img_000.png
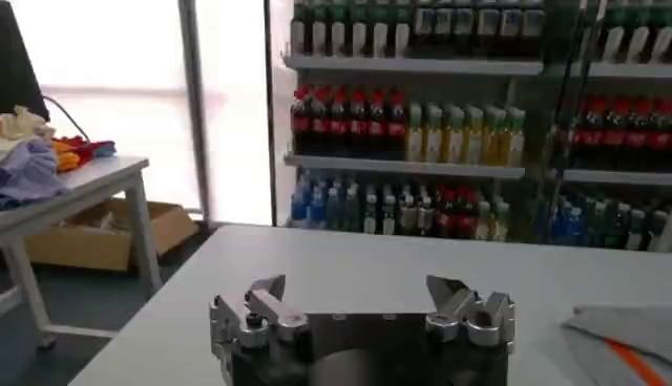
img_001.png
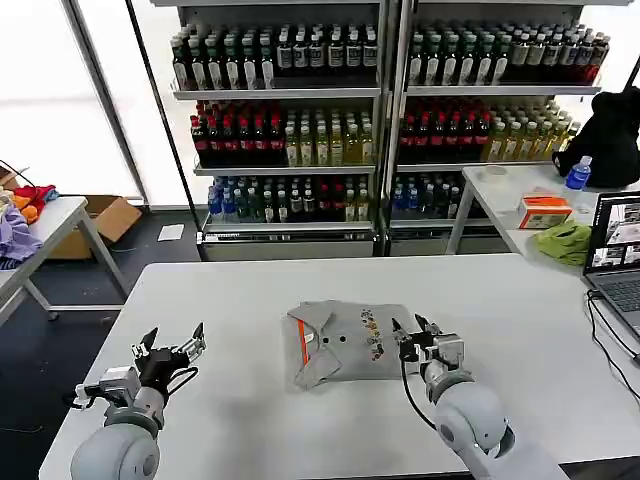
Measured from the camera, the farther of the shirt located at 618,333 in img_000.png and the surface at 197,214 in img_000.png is the surface at 197,214 in img_000.png.
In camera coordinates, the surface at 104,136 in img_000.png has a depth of 82.9 inches.
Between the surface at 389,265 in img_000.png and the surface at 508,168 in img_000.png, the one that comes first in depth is the surface at 389,265 in img_000.png.
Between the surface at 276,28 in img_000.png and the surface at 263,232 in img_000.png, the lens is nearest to the surface at 263,232 in img_000.png.
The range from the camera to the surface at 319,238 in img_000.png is 22.1 inches.
